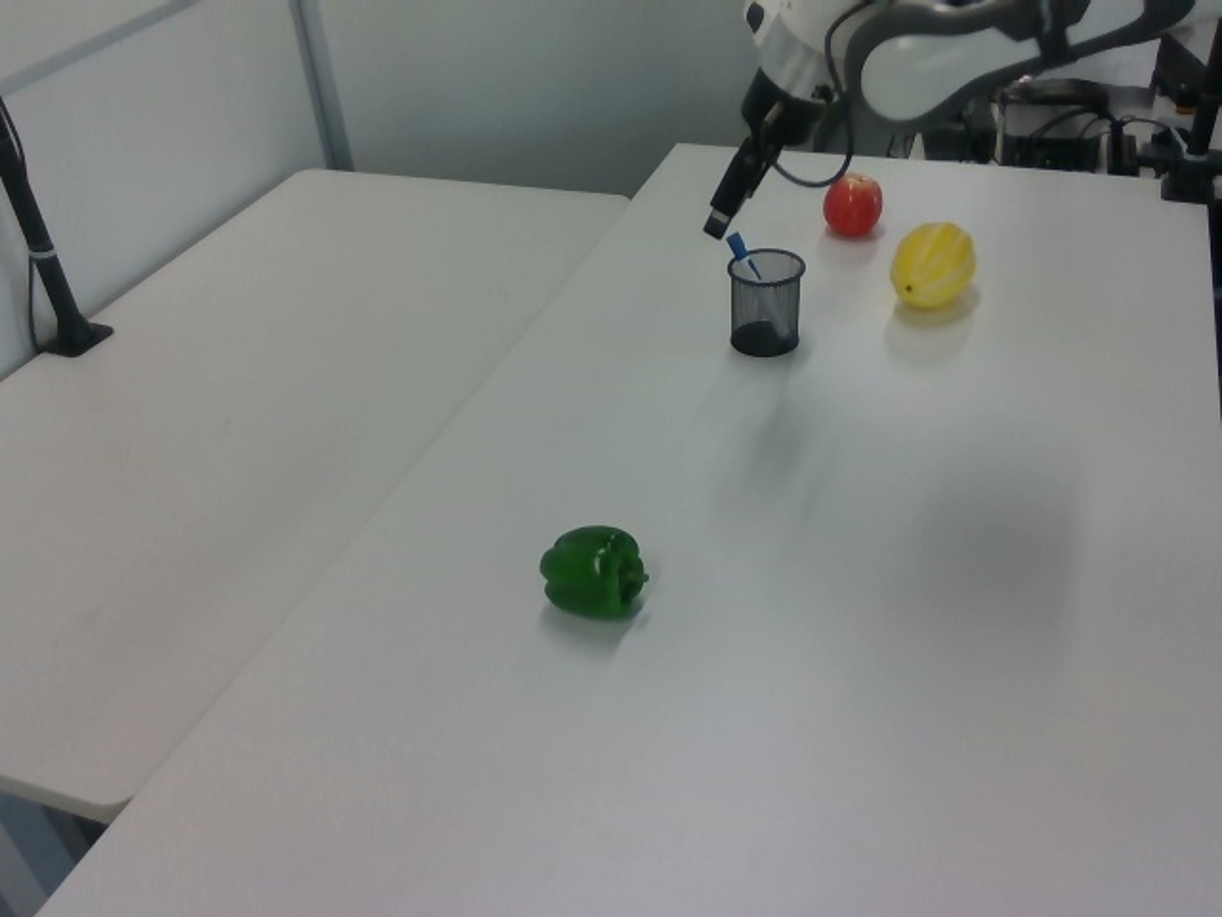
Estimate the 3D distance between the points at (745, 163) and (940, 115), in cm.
20.7
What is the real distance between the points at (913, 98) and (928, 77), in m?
0.020
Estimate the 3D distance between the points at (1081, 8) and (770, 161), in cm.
33.6
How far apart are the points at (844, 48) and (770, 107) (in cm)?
8.9
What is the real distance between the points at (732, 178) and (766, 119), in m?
0.061
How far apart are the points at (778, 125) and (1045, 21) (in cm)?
27.5
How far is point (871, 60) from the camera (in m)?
0.916
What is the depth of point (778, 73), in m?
1.044
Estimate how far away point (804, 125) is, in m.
1.082
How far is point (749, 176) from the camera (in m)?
1.088
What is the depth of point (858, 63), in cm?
93.2
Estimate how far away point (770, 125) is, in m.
1.082
